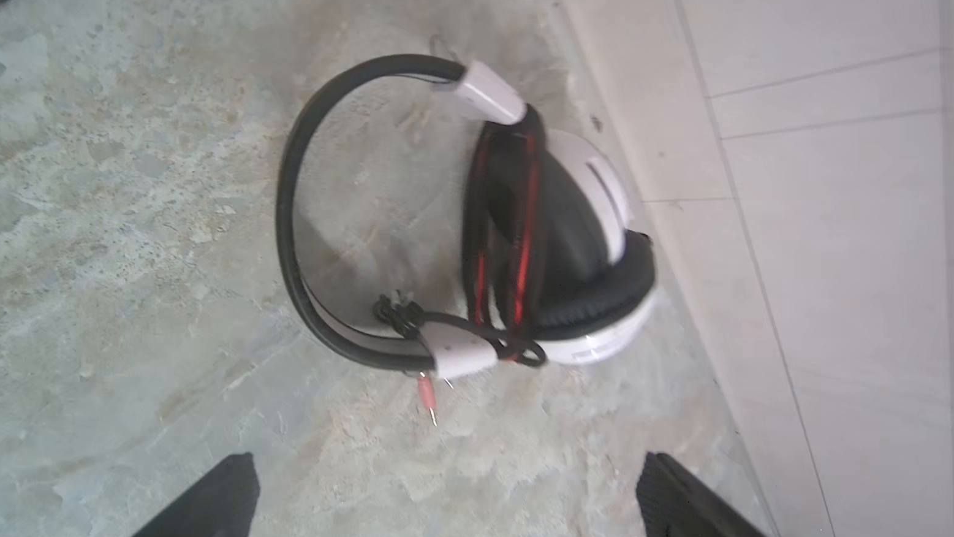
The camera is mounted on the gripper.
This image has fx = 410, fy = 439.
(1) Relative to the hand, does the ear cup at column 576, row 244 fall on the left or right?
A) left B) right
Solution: B
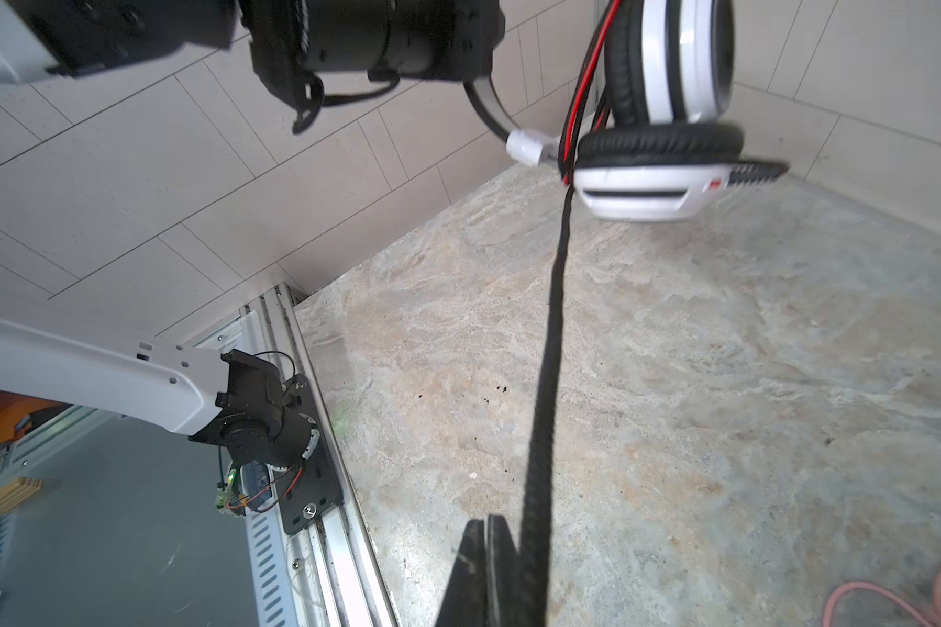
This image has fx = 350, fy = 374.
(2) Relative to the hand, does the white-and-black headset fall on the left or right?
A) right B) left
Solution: A
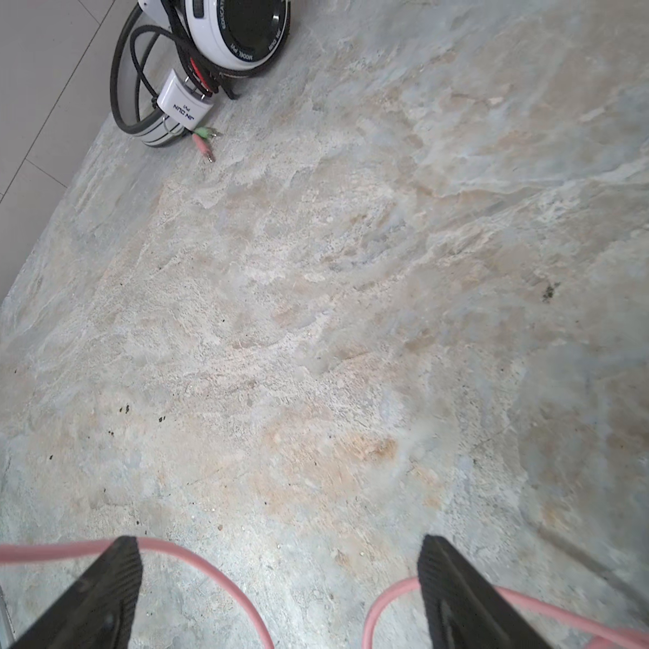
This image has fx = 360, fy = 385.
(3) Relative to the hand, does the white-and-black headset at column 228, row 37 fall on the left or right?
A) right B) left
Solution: B
